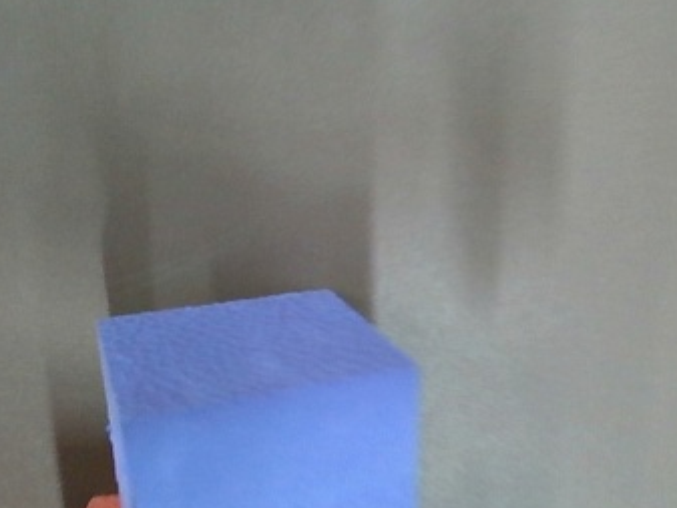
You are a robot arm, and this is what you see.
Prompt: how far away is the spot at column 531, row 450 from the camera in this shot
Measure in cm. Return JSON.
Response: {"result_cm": 22.8}

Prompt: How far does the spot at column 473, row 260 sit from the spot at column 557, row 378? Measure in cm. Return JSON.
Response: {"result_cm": 4.5}

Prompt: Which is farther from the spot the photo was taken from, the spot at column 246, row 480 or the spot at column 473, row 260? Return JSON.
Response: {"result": "spot at column 473, row 260"}

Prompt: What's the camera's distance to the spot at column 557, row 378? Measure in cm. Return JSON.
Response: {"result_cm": 22.3}

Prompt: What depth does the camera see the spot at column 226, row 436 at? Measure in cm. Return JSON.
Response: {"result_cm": 14.6}

